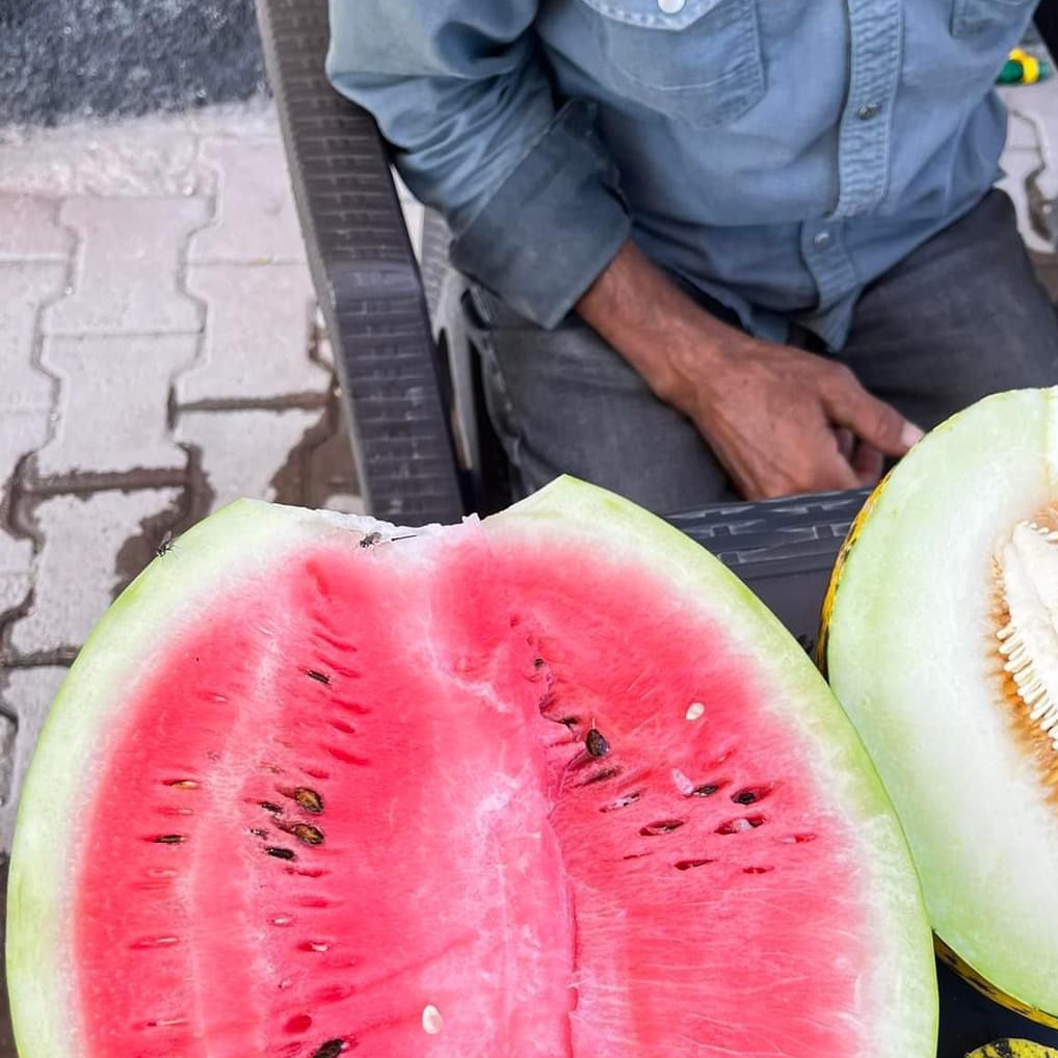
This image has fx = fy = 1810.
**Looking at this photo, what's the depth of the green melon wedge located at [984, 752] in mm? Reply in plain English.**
About 677 mm from the camera.

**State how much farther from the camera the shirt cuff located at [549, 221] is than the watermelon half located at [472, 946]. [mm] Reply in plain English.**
It's 276 mm deeper.

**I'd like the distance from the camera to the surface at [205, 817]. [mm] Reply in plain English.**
Roughly 616 mm from the viewpoint.

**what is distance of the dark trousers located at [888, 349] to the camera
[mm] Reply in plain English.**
Close to 1014 mm.

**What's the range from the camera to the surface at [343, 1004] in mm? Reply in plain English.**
Estimated at 608 mm.

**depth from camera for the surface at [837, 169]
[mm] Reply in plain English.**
It's about 895 mm away.

